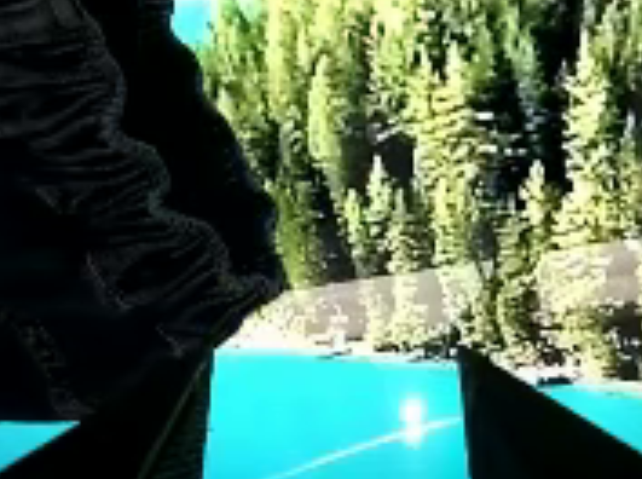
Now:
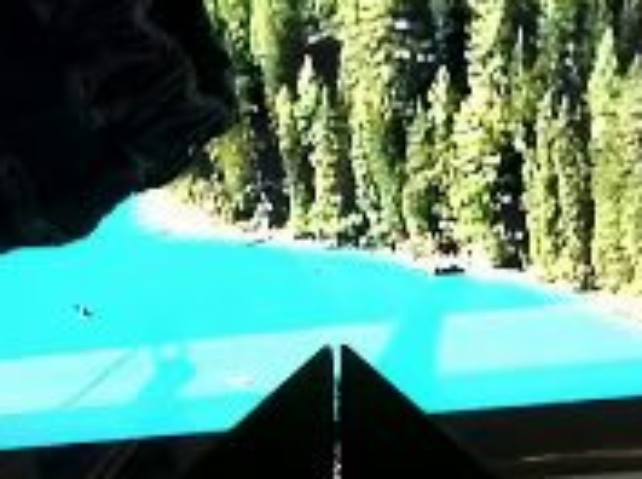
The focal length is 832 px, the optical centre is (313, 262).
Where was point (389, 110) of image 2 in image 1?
[476, 211]
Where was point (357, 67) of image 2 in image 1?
[435, 165]
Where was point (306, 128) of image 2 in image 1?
[381, 234]
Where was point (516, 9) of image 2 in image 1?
[623, 90]
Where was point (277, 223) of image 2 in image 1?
[354, 335]
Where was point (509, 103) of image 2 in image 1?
[619, 198]
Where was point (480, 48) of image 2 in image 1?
[581, 138]
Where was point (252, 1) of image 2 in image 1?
[306, 99]
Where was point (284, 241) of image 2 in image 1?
[364, 353]
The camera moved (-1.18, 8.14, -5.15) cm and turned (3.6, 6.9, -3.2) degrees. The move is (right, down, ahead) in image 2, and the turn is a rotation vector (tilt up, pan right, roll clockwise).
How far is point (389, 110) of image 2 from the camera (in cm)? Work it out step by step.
In image 1: (476, 211)
Lens distortion: small
Corrected for the turn = (476, 211) rotated by (-3.6, -6.9, 3.2) degrees = (375, 270)
Parallax in y = 270 - 110 = 160 px
Pixels from centre = 270 - 262 = 8 px
Depth = (focal length · move down - pixels from centre · move ahead) / parallax = (832 · 8.14 - 8 · (-5.15)) / 160 = (6772.48 - (-41.2)) / 160 = 6813.68 / 160 = 42.6 cm
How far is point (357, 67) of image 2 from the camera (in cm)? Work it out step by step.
In image 1: (435, 165)
Lens distortion: small
Corrected for the turn = (435, 165) rotated by (-3.6, -6.9, 3.2) degrees = (337, 223)
Parallax in y = 223 - 67 = 156 px
Pixels from centre = 223 - 262 = -39 px
Depth = (focal length · move down - pixels from centre · move ahead) / parallax = (832 · 8.14 - (-39) · (-5.15)) / 156 = (6772.48 - 200.85) / 156 = 6571.63 / 156 = 42.1 cm
